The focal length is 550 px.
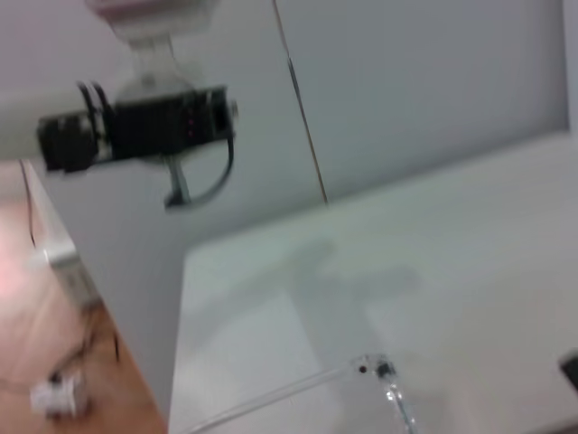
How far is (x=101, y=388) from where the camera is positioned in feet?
5.227

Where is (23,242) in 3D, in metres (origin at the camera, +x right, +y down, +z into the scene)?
(-1.223, 0.110, 2.491)

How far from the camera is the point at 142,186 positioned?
80.1 cm

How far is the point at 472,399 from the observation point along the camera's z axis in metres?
0.469

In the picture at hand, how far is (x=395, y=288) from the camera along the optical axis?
2.034 feet

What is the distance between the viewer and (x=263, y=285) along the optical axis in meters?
0.696

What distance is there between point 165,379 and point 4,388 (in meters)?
1.009

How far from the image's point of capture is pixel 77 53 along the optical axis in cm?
71.4

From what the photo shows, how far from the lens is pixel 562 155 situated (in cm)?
78.0

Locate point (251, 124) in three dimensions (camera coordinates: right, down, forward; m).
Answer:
(-0.063, -0.135, 0.784)

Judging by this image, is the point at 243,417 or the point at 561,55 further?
the point at 561,55

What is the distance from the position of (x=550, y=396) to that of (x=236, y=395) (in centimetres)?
28.8

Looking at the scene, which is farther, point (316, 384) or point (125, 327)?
point (125, 327)

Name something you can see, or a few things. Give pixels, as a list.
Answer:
- glasses [382,371]

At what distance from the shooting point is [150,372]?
953 millimetres

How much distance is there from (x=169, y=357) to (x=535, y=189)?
25.12 inches

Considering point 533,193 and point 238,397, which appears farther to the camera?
point 533,193

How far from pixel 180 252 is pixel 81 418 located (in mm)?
901
